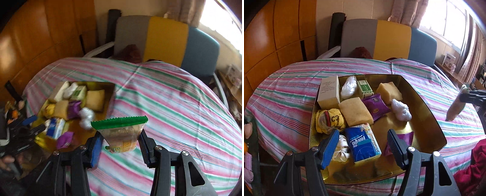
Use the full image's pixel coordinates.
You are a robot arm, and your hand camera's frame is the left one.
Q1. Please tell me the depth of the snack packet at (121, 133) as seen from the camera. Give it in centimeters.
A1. Approximately 9.5 cm.

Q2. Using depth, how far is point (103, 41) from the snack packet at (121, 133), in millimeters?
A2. Approximately 1201 mm.

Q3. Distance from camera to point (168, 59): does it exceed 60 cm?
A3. Yes.

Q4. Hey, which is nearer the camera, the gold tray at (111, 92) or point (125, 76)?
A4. The gold tray at (111, 92).

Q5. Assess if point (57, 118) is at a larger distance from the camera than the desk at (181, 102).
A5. No.

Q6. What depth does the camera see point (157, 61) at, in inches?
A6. Approximately 18.8 in.

